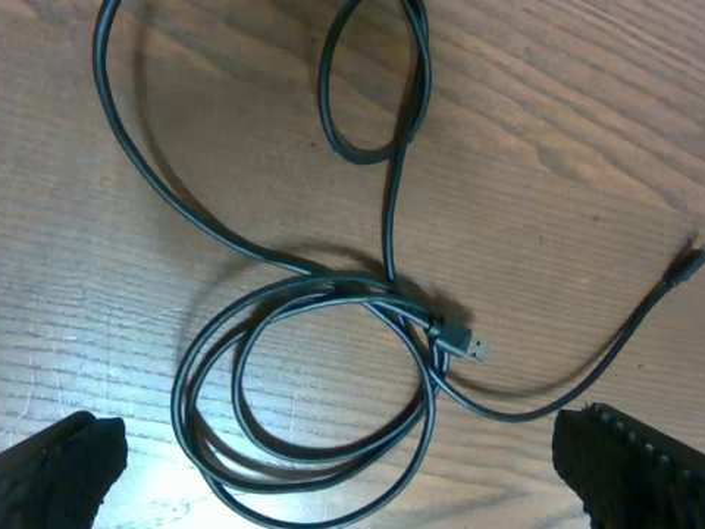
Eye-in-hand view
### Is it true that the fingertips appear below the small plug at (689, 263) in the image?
yes

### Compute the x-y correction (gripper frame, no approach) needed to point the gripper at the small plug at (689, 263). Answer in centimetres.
21 centimetres to the right, 5 centimetres down

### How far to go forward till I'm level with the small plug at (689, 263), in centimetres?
19 centimetres

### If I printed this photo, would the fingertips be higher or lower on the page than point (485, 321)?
lower

